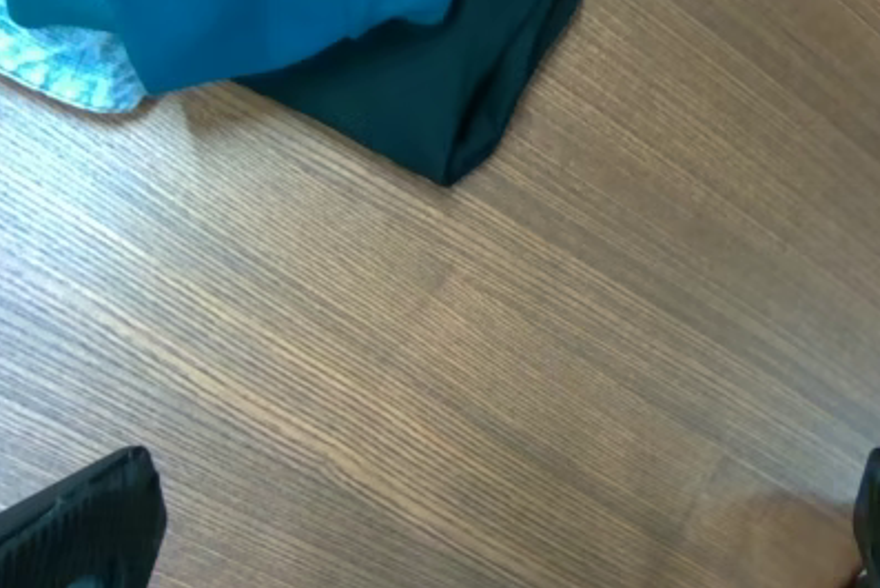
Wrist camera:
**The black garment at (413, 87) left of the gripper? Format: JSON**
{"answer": true}

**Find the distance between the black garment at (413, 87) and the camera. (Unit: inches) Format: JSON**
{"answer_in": 10.9}

